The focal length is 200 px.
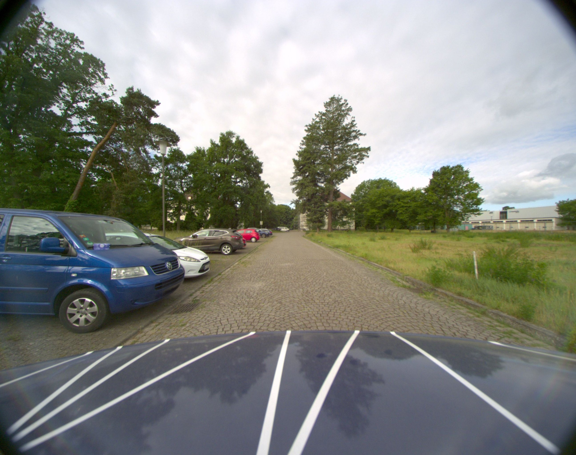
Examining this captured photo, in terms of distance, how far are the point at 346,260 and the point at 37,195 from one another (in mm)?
35589

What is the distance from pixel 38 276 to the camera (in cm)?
299

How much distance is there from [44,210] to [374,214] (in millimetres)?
53557

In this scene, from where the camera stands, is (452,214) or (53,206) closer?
(53,206)

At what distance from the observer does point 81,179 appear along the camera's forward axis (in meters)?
24.3

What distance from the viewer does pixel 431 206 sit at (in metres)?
34.4

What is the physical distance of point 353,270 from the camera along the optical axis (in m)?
8.15

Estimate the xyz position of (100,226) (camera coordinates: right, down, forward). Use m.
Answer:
(-3.81, -0.06, 4.08)

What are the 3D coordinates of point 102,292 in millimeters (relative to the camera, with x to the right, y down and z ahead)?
(-2766, 922, 2990)

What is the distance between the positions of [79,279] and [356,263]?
953 cm

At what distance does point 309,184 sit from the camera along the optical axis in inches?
1723

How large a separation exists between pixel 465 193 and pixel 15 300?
1682 inches

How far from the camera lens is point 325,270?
312 inches

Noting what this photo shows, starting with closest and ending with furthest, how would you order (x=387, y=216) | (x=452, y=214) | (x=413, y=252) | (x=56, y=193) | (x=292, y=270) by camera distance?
(x=292, y=270) < (x=413, y=252) < (x=56, y=193) < (x=452, y=214) < (x=387, y=216)

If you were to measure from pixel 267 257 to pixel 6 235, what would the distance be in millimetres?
9206

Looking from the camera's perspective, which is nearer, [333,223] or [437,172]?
[437,172]

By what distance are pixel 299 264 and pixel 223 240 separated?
17.4ft

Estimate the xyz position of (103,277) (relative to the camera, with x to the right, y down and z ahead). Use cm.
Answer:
(-283, 72, 308)

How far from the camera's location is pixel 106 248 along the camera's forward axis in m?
3.68

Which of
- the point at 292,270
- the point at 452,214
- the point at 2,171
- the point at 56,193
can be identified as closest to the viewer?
the point at 292,270

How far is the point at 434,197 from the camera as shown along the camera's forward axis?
3122cm

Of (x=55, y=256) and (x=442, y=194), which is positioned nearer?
(x=55, y=256)

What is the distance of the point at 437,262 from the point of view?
841 cm
